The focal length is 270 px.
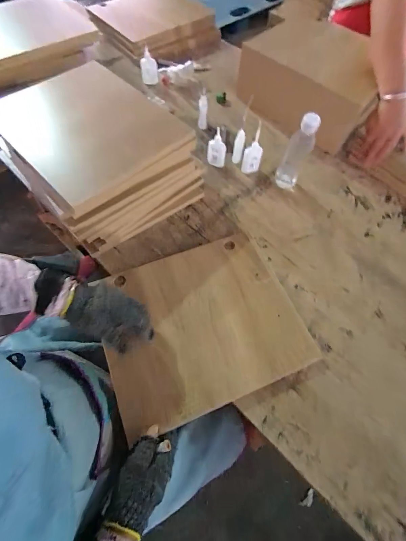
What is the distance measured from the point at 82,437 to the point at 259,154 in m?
0.659

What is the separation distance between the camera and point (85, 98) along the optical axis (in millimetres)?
597

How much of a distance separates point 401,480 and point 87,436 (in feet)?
1.598

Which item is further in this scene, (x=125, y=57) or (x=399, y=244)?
(x=125, y=57)

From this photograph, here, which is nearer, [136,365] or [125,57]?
[136,365]

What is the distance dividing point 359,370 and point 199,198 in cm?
49.0

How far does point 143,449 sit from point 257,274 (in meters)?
0.371

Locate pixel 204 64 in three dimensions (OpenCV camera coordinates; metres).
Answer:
(0.006, -0.703, 0.910)

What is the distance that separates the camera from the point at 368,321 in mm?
532

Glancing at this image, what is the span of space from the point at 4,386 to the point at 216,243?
17.24 inches

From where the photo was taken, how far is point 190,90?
84.9 cm

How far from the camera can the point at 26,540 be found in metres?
0.191

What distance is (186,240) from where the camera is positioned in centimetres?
60.2

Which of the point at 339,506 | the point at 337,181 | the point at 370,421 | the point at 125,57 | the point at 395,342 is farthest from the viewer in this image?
the point at 125,57

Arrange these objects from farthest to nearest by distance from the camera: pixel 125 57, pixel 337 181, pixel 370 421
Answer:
1. pixel 125 57
2. pixel 337 181
3. pixel 370 421

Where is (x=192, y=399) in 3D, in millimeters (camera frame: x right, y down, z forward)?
(-18, 214, 443)

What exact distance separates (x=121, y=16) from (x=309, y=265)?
3.511 ft

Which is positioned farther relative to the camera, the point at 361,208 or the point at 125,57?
the point at 125,57

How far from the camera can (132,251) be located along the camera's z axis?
577mm

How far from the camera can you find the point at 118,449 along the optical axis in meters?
0.400

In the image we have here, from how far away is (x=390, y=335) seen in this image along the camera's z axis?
520mm

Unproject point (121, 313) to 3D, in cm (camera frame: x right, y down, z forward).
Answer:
(-13.1, 7.0, 43.1)

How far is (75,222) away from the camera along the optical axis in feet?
1.656
